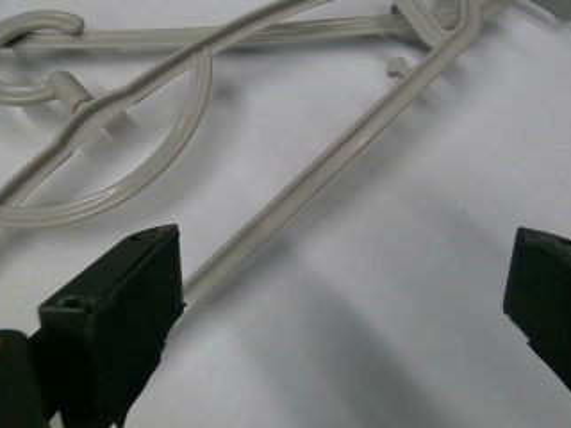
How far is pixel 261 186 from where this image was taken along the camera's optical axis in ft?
0.600

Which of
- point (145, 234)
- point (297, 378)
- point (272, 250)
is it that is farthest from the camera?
point (272, 250)

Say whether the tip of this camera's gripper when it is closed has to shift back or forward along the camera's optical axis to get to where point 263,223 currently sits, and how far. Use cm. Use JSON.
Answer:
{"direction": "forward", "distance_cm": 4.4}

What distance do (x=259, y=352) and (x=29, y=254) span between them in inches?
4.49

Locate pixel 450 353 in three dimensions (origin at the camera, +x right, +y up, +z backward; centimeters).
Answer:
(6.3, -5.4, -14.5)

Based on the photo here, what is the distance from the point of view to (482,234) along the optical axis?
0.163 m

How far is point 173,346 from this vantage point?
157 mm

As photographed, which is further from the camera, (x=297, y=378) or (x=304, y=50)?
(x=304, y=50)

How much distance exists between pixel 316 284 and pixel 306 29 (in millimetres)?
135

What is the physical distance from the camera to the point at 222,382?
5.87 inches

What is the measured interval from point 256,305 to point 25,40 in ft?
0.624

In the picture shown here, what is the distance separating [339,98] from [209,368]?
141 mm

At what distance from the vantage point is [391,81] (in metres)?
0.201

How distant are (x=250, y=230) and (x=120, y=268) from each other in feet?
0.273

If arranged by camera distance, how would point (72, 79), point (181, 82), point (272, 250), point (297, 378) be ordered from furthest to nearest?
point (181, 82) → point (72, 79) → point (272, 250) → point (297, 378)

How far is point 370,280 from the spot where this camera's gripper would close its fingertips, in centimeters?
5.7

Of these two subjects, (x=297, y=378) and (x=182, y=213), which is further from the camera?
(x=182, y=213)

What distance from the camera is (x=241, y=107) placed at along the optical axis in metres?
0.202

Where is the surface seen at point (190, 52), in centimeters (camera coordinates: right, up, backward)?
(-4.6, 7.8, -18.9)

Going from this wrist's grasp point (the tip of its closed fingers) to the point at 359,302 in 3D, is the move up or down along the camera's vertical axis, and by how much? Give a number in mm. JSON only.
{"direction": "down", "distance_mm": 29}

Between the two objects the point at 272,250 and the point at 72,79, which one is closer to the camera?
the point at 272,250

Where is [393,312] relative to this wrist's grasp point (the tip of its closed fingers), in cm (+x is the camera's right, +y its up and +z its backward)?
(2.9, -3.3, -4.2)

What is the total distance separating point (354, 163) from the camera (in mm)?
183

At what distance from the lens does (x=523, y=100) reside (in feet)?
0.621

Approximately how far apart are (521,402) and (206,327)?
122mm

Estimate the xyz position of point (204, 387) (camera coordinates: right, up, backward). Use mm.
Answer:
(-31, -66, -149)

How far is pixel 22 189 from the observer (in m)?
0.175
